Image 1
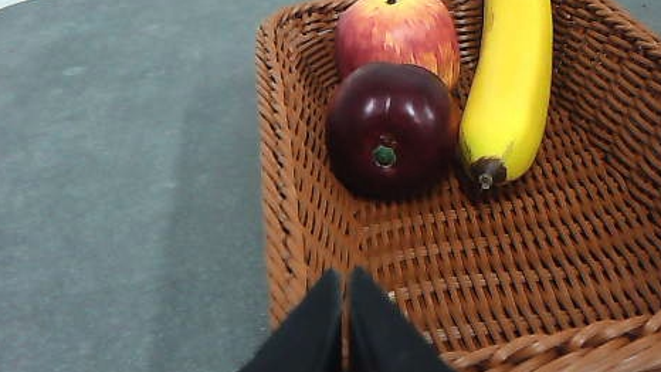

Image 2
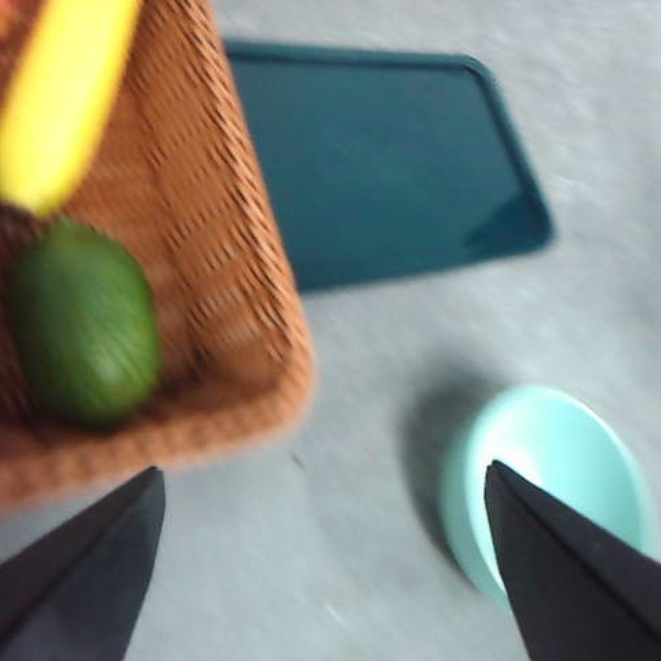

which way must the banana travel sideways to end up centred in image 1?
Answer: left
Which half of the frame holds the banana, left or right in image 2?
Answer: left
